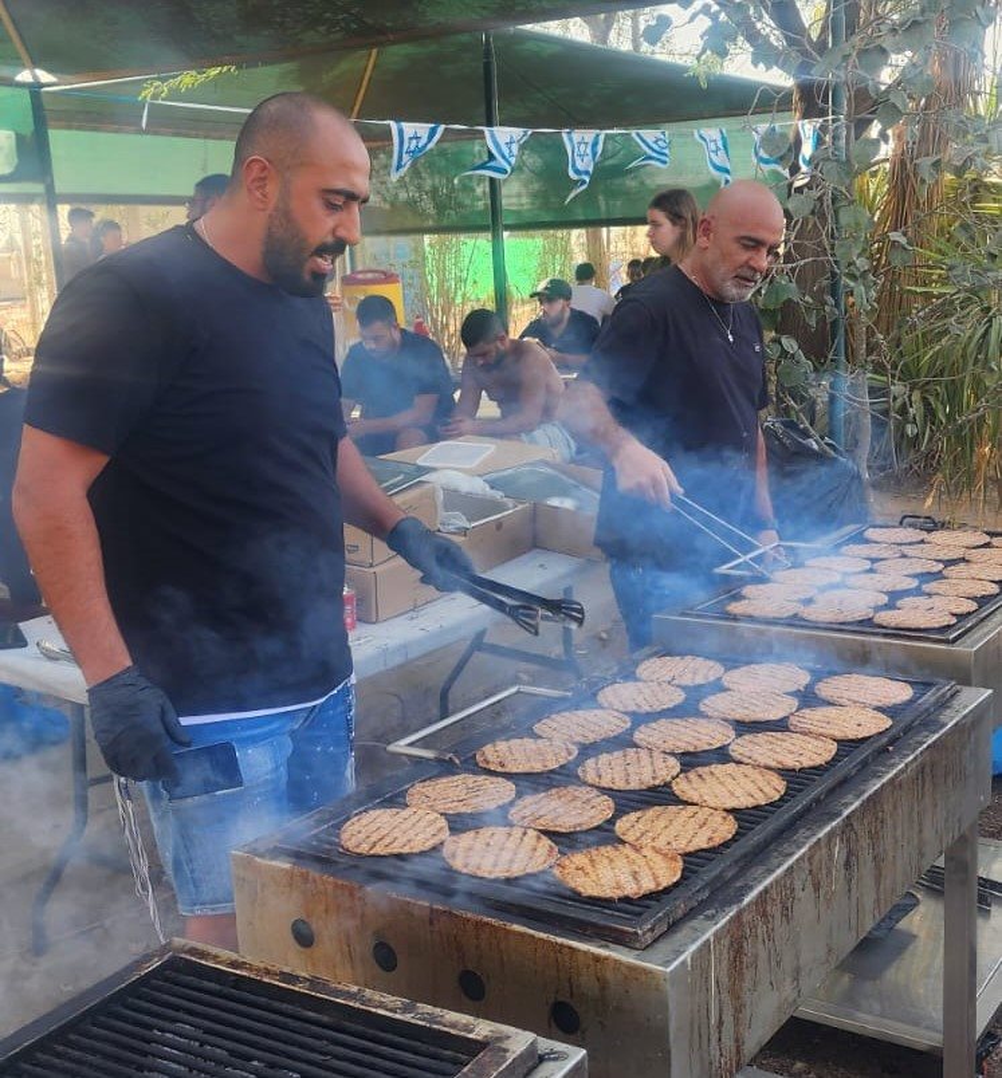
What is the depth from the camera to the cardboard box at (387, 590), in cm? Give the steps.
Edge pixels: (357, 619), (438, 592)
Actual span across the view ≈ 30.8 cm
Apparent span = √((438 − 357)² + (619 − 592)²) = 85 px
Focal length ≈ 1190 px
Distance = focal length × actual span ÷ apparent span = 1190 × 30.8 ÷ 85 = 431.2 cm
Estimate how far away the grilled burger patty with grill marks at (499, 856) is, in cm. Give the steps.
Edge pixels: (441, 853), (558, 853)
Actual span across the view ≈ 19.4 cm
Apparent span = 558 − 441 = 117 px
Distance = focal length × actual span ÷ apparent span = 1190 × 19.4 ÷ 117 = 197.3 cm
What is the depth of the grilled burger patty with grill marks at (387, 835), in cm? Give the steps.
Edge pixels: (338, 835), (449, 827)
Actual span across the view ≈ 19.2 cm
Apparent span = √((449 − 338)² + (835 − 827)²) = 111 px
Distance = focal length × actual span ÷ apparent span = 1190 × 19.2 ÷ 111 = 205.8 cm
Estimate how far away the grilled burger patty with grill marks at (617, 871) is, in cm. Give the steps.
Edge pixels: (553, 871), (682, 871)
Actual span across the view ≈ 20.6 cm
Apparent span = 682 − 553 = 129 px
Distance = focal length × actual span ÷ apparent span = 1190 × 20.6 ÷ 129 = 190.0 cm
